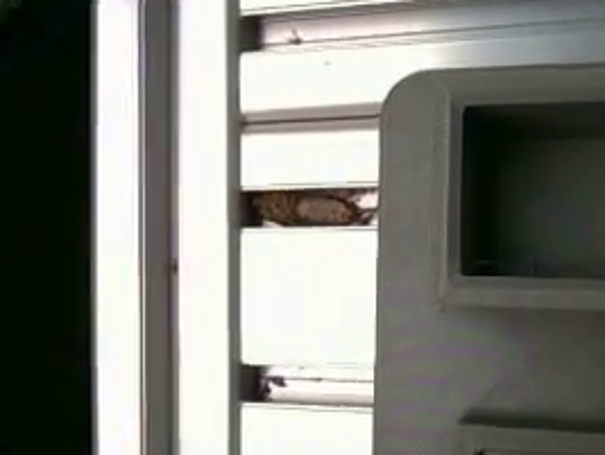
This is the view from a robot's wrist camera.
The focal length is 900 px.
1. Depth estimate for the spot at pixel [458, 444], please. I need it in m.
About 0.160 m.
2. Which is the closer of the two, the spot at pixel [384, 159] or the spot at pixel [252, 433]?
The spot at pixel [384, 159].
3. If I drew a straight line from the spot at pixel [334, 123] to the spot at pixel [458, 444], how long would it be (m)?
About 0.072 m.
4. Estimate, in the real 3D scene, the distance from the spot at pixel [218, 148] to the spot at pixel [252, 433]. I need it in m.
About 0.065 m.
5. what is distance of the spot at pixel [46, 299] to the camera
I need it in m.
About 1.065 m.
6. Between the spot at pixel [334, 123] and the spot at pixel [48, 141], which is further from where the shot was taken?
The spot at pixel [48, 141].
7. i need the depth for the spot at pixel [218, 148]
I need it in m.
About 0.199 m.
